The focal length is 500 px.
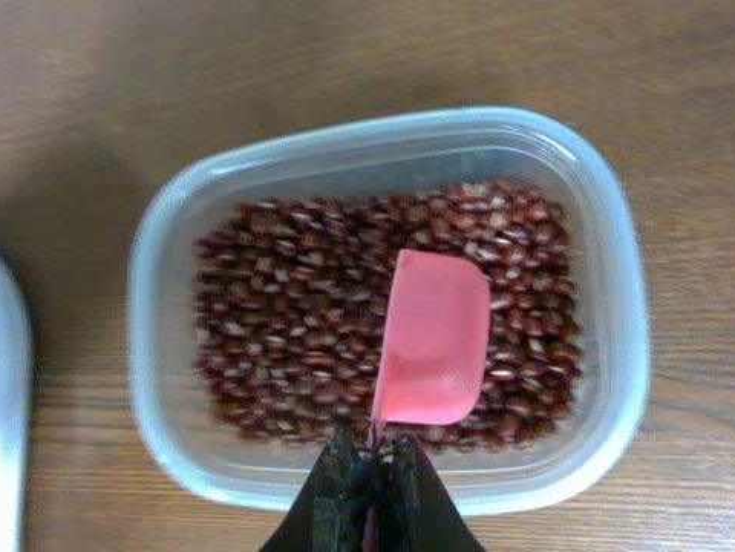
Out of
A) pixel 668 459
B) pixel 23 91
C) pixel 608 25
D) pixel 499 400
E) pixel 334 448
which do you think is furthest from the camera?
pixel 23 91

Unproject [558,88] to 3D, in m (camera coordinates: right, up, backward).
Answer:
(0.083, 0.082, -0.212)

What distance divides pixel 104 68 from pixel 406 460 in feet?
1.008

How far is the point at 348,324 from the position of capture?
17.8cm

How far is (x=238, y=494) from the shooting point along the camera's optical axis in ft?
0.513

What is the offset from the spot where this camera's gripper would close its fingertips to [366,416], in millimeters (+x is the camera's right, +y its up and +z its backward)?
(-3, -13, -76)

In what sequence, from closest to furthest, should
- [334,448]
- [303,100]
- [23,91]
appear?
[334,448], [303,100], [23,91]

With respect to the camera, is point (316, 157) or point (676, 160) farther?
point (676, 160)

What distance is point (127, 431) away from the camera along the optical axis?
0.257 meters

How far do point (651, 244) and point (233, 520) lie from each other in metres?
0.221

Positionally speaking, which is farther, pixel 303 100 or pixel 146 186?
pixel 146 186

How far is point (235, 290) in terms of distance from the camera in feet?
0.612

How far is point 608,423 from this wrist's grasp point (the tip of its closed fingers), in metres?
0.068

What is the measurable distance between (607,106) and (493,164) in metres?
0.085

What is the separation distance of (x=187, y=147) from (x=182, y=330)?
0.127m

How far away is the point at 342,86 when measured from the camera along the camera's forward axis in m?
0.245

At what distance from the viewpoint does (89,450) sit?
10.38 inches

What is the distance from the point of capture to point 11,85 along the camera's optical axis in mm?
315

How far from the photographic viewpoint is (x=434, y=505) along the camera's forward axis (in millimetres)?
65

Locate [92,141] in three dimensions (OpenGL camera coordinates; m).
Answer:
(-0.158, 0.077, -0.289)

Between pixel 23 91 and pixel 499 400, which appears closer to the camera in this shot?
pixel 499 400

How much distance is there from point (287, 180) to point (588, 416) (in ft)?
0.397

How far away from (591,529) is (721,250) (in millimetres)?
119

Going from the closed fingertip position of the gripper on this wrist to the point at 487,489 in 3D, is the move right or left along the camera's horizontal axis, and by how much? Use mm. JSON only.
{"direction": "right", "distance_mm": 31}

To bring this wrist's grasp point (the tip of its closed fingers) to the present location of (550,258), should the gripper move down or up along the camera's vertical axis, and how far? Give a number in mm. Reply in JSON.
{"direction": "up", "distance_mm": 41}

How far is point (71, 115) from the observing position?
29.7cm

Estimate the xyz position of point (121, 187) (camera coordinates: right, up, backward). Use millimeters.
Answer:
(-136, 49, -278)
